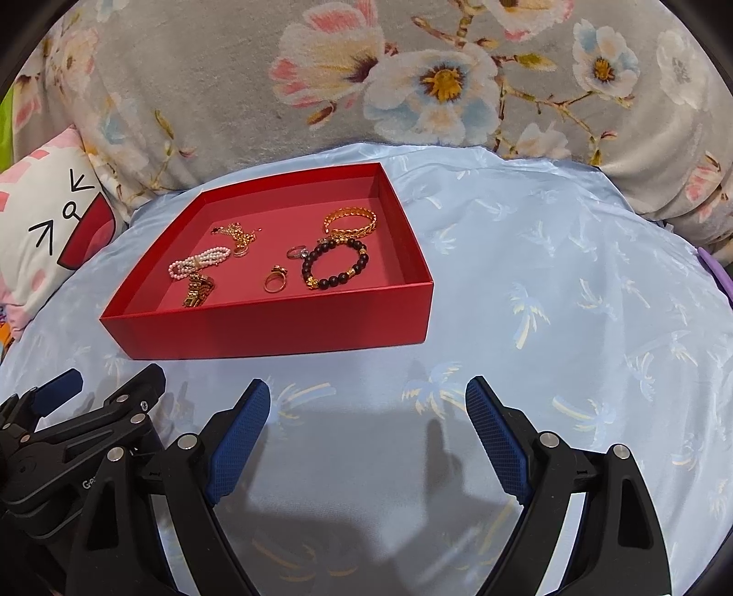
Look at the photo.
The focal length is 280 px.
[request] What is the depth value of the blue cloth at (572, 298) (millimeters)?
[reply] 199 millimeters
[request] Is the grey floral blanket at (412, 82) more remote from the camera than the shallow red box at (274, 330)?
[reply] yes
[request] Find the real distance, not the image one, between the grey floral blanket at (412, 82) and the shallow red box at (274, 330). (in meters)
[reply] 0.409 meters
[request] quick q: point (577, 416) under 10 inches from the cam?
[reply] yes
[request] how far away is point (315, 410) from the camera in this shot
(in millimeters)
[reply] 150 millimeters
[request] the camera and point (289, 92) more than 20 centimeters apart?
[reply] yes
